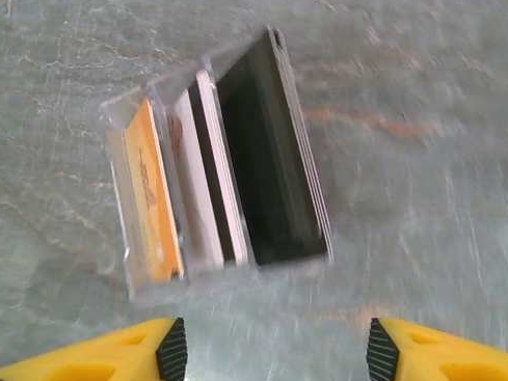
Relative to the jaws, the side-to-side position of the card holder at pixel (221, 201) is 0.9 inches to the left.
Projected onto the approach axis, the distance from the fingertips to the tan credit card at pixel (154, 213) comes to 4.4 inches.
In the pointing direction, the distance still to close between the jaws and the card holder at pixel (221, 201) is 3.5 inches.
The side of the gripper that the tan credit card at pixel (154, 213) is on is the left.
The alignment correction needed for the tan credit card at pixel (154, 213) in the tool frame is 2.4 inches to the left and 1.3 inches down.
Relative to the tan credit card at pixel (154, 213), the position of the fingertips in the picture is lower.
